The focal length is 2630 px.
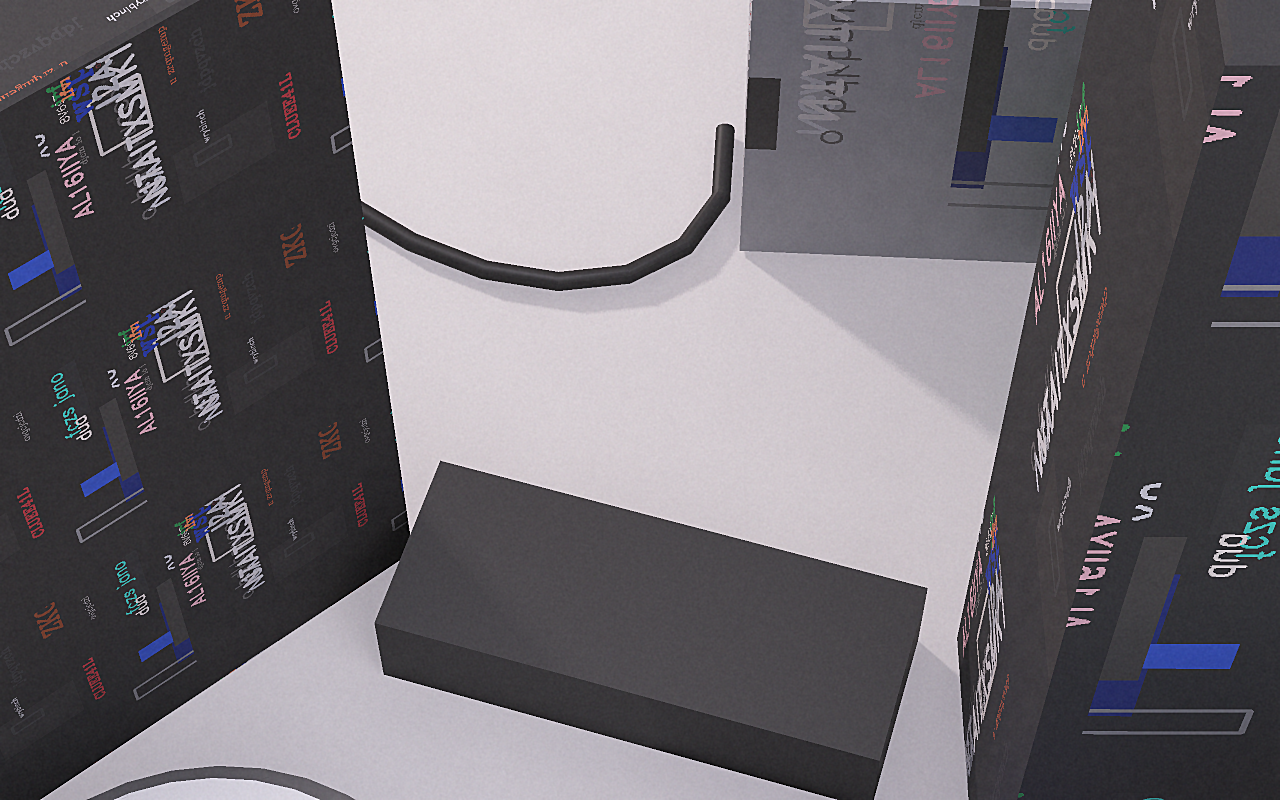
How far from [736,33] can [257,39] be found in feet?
0.701

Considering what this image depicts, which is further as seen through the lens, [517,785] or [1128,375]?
[517,785]

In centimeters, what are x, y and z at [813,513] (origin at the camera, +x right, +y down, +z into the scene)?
(3.2, 2.1, 48.8)

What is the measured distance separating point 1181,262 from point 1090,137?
5.3 centimetres

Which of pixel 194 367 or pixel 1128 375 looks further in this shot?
pixel 194 367

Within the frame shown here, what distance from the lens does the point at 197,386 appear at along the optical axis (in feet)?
1.313

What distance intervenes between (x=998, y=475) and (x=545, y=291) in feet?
0.421

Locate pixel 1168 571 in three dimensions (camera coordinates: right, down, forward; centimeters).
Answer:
(6.8, 2.2, 33.8)

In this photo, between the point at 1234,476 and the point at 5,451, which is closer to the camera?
the point at 1234,476

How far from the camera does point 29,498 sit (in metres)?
0.392

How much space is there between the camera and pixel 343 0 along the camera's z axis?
0.557 m

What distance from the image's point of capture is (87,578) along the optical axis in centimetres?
41.7

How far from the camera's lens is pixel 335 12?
556 millimetres

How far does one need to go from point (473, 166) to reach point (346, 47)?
42mm

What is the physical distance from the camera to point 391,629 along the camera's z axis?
45.4 centimetres

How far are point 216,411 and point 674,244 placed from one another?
0.135 metres

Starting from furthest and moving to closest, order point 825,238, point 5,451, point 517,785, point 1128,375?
point 825,238 → point 517,785 → point 5,451 → point 1128,375

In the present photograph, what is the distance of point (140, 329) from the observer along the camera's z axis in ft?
1.249

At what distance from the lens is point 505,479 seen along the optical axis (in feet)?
1.541

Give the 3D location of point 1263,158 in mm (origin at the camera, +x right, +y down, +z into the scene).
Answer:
(63, -24, 266)

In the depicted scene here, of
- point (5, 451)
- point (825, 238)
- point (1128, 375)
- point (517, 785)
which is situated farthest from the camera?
point (825, 238)

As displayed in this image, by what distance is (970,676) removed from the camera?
45.3 centimetres

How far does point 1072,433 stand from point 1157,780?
72 mm
